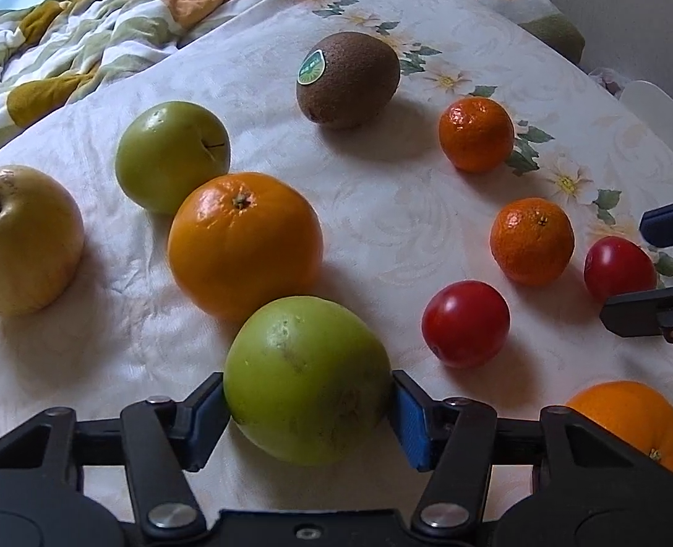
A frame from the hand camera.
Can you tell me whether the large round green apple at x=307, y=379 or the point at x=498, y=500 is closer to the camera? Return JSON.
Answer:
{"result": "large round green apple at x=307, y=379"}
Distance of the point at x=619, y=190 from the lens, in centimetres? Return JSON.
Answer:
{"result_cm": 19.8}
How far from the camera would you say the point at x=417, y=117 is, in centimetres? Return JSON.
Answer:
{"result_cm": 23.7}
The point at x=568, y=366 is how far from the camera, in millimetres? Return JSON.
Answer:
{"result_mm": 161}
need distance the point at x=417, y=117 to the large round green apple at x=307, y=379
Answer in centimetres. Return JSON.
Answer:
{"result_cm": 17.3}
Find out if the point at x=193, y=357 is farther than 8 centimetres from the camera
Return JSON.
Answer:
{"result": true}
